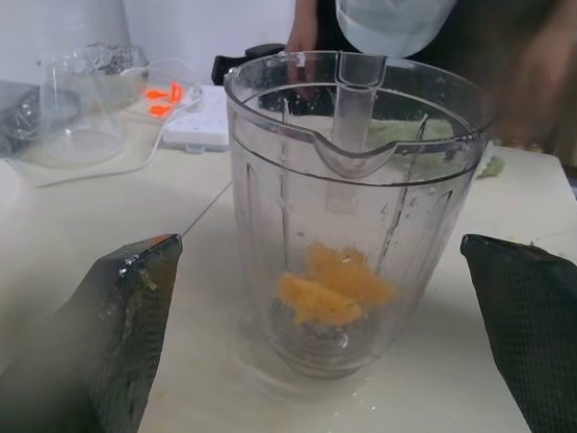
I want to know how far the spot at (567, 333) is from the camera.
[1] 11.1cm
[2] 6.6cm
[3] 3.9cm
[2]
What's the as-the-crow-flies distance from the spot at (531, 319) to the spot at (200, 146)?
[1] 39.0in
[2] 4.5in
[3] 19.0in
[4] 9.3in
[3]
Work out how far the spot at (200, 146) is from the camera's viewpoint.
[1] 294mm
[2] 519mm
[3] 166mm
[2]
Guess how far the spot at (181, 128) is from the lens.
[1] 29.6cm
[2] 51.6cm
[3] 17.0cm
[2]
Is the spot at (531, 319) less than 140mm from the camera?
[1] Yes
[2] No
[1]
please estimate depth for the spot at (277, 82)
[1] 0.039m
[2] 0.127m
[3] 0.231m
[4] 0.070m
[3]
